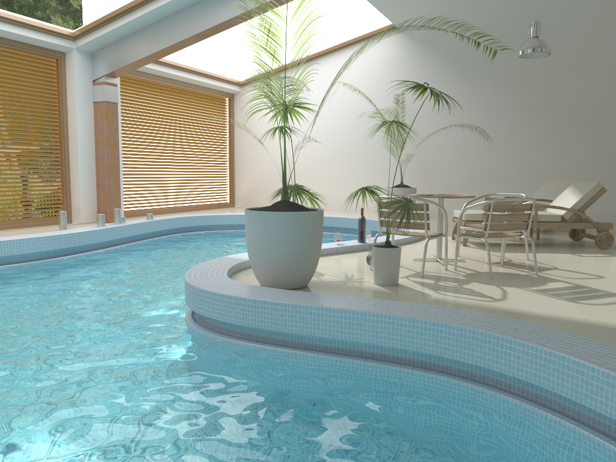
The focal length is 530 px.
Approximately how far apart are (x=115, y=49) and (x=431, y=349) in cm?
835

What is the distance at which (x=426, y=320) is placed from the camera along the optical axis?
3.19m

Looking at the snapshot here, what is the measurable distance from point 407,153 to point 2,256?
337 inches

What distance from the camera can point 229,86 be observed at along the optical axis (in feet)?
44.4

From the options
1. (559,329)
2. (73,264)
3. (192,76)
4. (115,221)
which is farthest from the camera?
(192,76)

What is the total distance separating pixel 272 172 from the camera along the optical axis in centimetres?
1387

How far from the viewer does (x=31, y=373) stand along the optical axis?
3184 millimetres

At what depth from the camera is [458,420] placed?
8.62 feet

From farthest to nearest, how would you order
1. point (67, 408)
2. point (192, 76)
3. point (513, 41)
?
point (192, 76)
point (513, 41)
point (67, 408)

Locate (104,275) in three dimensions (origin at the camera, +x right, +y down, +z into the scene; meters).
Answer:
(-2.35, 0.52, 6.19)

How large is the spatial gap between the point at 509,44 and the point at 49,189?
9.51 meters

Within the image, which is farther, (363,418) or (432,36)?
(432,36)

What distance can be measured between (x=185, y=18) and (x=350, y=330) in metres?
6.99

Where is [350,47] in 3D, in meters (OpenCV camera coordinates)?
(1.01, -4.35, 12.66)

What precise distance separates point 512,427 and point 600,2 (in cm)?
1064

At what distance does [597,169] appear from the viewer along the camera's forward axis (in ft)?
35.1

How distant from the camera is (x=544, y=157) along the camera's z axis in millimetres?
11090

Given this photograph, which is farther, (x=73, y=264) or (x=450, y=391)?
(x=73, y=264)

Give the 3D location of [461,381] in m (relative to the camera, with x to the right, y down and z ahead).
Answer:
(0.89, 0.87, 3.09)

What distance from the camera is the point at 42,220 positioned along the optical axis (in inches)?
359

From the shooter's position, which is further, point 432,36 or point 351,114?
point 351,114

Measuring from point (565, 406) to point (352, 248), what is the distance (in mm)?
3861

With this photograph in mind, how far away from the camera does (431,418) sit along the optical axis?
8.65 ft
